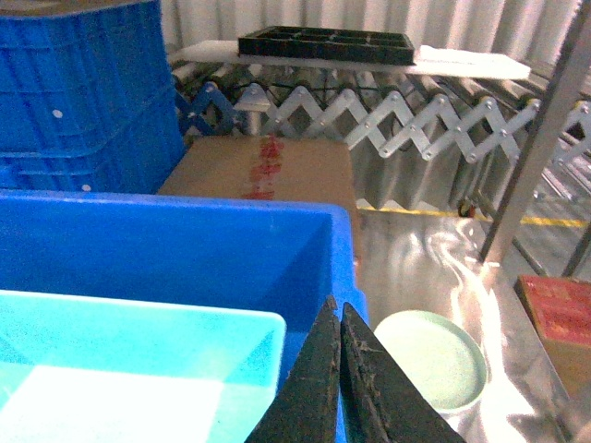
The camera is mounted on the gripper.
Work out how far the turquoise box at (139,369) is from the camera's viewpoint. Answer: 390 mm
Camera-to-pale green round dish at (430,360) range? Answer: 671 mm
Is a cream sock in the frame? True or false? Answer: false
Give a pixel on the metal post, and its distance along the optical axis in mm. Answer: (539,137), 675 mm
